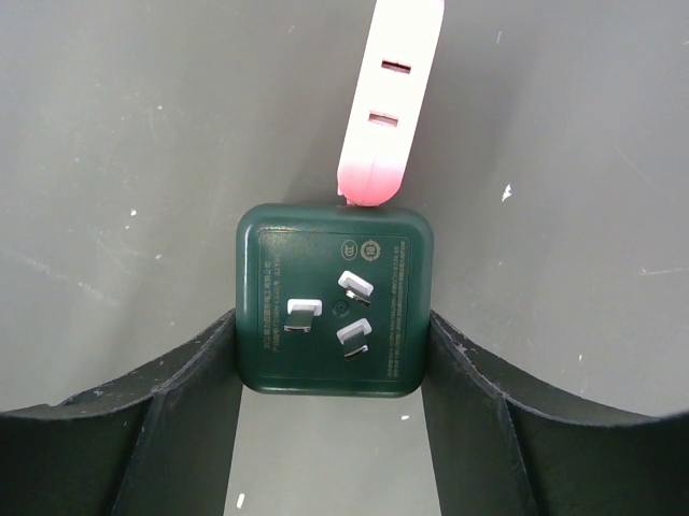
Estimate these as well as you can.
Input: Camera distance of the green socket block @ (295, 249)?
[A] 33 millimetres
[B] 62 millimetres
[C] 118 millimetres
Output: [C] 118 millimetres
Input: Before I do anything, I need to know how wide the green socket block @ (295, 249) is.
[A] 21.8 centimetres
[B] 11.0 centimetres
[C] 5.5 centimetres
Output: [C] 5.5 centimetres
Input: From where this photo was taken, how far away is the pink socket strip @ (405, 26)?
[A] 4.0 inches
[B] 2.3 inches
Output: [A] 4.0 inches
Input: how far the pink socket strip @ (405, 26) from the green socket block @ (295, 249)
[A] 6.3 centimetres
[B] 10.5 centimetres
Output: [A] 6.3 centimetres
